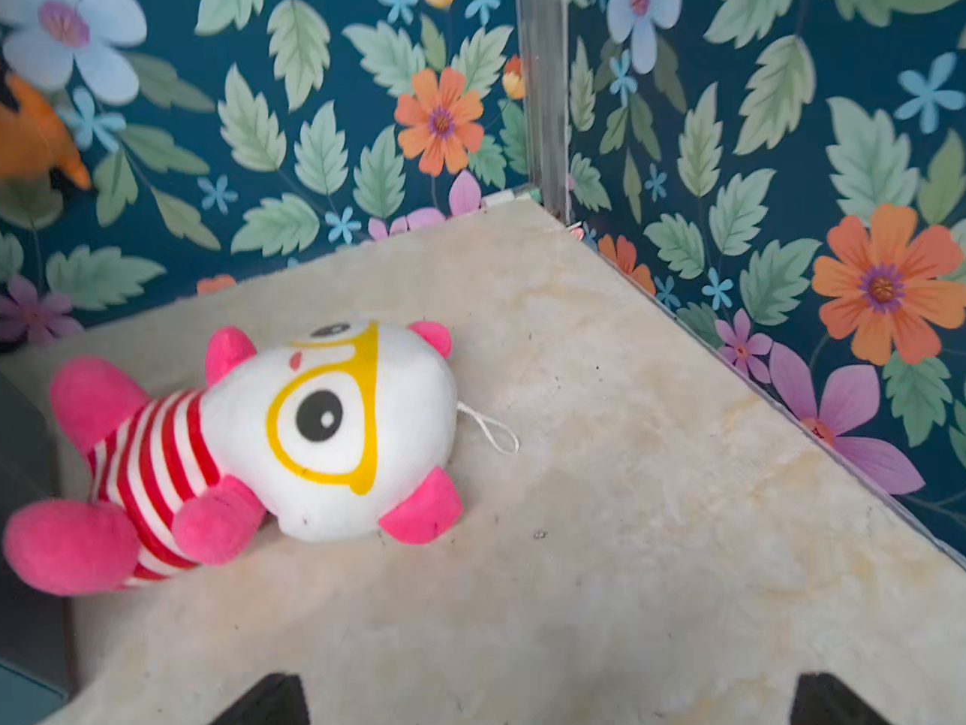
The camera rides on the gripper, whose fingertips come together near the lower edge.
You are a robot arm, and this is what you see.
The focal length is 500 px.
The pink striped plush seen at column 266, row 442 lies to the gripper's left.
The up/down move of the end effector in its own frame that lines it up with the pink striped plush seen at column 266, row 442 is 24 millimetres down.
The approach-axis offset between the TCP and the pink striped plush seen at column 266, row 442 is 134 millimetres.
